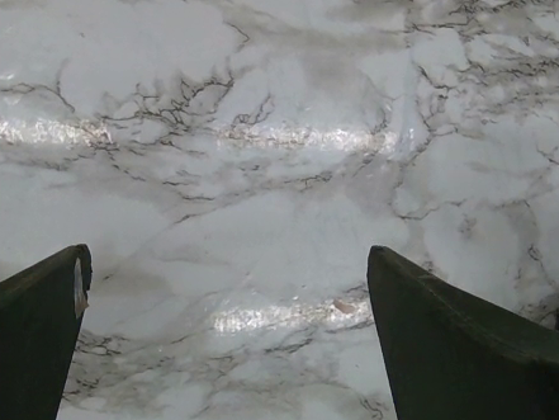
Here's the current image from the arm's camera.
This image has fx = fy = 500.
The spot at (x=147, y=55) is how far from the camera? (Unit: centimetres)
Approximately 27 cm.
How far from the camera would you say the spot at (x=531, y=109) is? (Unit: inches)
Approximately 14 in.
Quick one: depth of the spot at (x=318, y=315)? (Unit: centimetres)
Approximately 31 cm.
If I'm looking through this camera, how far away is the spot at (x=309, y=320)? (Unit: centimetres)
Approximately 31 cm.
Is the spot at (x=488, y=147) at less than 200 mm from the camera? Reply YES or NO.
NO.
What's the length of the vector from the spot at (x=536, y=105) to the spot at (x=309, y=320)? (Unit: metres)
Approximately 0.23 m.
